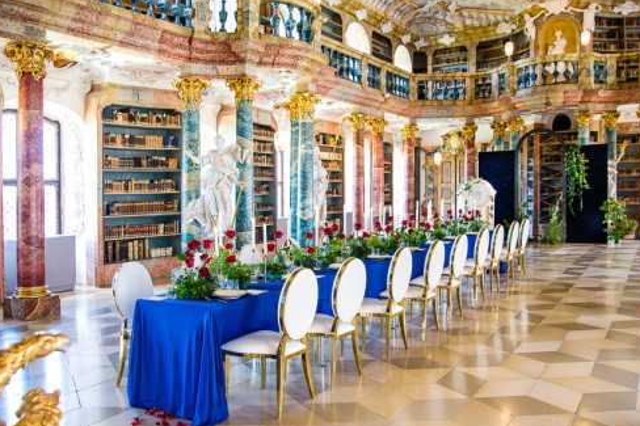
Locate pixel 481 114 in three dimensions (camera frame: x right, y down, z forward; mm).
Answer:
(4580, -2779, 17534)

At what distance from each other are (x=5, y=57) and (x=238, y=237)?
4255mm

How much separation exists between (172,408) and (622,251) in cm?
1372

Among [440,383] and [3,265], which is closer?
[440,383]

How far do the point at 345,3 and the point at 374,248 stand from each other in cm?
1031

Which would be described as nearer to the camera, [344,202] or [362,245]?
[362,245]

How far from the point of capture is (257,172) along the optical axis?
14057 millimetres

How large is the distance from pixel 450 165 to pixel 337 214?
6.90 meters

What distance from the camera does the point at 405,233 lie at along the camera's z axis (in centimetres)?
862

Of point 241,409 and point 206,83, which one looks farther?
point 206,83

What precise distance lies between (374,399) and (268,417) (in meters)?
0.81

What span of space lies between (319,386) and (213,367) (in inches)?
43.3

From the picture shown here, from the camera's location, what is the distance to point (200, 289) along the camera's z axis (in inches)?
175

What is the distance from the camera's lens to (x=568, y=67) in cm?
1614

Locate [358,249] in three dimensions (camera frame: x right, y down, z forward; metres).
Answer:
(0.44, 0.42, 7.06)

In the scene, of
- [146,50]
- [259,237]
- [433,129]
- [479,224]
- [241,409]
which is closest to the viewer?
[241,409]

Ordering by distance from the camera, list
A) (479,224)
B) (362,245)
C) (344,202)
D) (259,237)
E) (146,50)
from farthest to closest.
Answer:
1. (344,202)
2. (259,237)
3. (479,224)
4. (146,50)
5. (362,245)

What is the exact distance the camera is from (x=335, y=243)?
6.88 metres

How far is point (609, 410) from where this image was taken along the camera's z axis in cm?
418

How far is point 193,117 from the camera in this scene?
10.1 metres

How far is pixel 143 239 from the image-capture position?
37.7 feet

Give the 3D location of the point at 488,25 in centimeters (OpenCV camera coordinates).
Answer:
(510, -568, 1883)

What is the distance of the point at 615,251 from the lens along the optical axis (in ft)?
49.7
